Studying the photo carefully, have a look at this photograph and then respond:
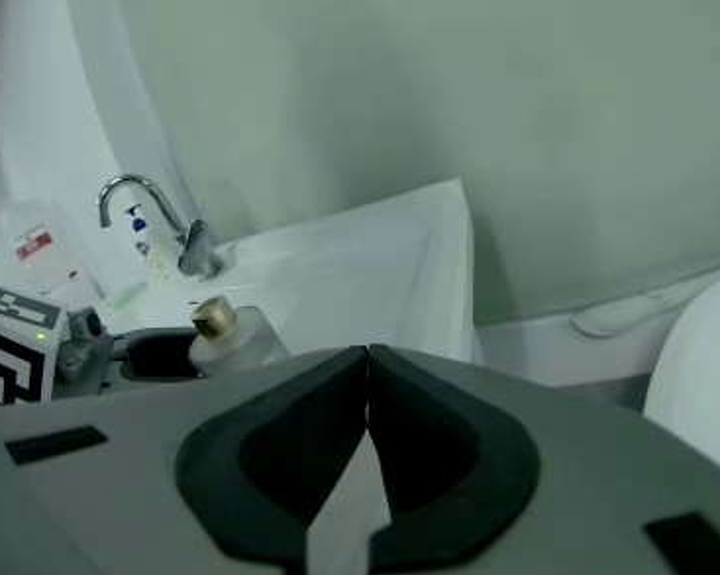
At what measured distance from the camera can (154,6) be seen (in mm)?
454

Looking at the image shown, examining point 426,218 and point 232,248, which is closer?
point 426,218

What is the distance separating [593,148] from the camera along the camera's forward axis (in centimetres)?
37.4

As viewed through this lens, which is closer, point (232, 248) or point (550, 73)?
point (550, 73)

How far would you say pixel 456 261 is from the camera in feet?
0.967

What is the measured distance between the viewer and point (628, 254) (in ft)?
1.496

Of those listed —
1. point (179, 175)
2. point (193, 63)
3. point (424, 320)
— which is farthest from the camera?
point (179, 175)

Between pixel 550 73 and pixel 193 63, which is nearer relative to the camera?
pixel 550 73

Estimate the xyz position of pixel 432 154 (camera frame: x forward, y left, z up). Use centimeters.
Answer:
(47.7, -13.1, 23.1)

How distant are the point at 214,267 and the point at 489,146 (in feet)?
1.886

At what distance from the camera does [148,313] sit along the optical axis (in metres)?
0.668

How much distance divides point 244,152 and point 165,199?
223 millimetres

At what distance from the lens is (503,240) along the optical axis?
1.753ft

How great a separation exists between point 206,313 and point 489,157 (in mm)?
475

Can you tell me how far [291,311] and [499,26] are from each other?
524mm

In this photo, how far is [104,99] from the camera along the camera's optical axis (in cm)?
53.6

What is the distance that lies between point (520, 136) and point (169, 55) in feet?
2.796

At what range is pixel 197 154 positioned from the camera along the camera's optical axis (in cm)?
68.1

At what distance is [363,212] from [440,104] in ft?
0.750

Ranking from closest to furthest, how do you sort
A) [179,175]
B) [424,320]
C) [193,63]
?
1. [424,320]
2. [193,63]
3. [179,175]

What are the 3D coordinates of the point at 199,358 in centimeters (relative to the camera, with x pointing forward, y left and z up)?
(20.9, 11.6, -5.6)

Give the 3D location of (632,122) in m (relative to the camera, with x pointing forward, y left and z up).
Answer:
(0.323, -0.449, 0.234)

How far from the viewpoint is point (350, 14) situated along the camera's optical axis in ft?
1.197
